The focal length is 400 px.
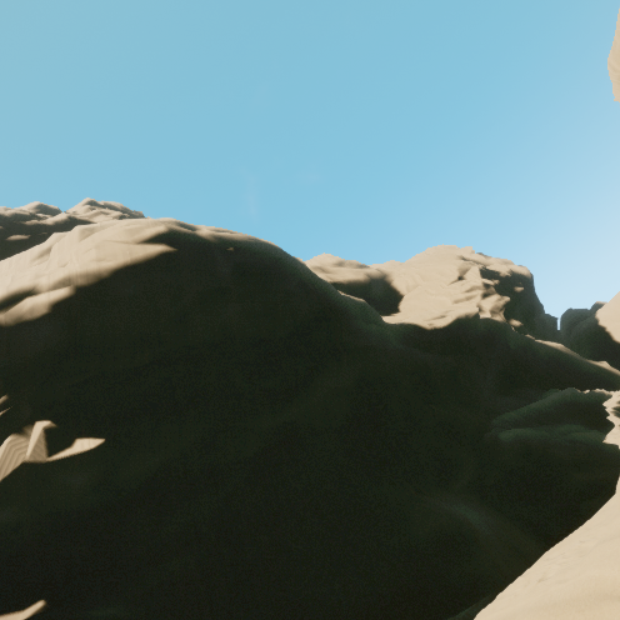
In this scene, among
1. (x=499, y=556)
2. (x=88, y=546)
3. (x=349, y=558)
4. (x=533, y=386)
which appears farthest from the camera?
(x=533, y=386)

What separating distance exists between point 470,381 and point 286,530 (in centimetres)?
2566

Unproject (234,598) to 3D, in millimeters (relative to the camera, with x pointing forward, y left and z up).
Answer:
(18589, 3472, -12866)

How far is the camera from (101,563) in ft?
56.5

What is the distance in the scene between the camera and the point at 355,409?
31406mm

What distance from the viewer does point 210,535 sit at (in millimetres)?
19844

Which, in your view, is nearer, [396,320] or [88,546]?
[88,546]

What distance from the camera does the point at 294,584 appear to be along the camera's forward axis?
1918 cm

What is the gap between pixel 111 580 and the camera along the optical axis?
17.3 metres

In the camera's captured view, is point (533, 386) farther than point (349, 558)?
Yes

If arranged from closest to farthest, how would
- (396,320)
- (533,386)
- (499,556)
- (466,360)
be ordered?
(499,556) < (466,360) < (533,386) < (396,320)

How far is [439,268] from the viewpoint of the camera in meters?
66.1

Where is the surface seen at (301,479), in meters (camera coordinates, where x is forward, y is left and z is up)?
(24.19, 0.57, -9.88)

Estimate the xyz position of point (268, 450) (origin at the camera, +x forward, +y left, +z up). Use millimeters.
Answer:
(24888, 2650, -8515)

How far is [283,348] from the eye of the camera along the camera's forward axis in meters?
30.2

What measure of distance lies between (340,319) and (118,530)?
21.0 metres

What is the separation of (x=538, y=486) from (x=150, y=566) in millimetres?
24046

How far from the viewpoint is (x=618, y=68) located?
95.5ft

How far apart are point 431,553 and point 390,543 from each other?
204cm

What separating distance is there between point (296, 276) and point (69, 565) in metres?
25.1

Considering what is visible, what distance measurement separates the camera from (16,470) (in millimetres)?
17903

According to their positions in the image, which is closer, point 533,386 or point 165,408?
point 165,408

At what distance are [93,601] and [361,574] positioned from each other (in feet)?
39.7
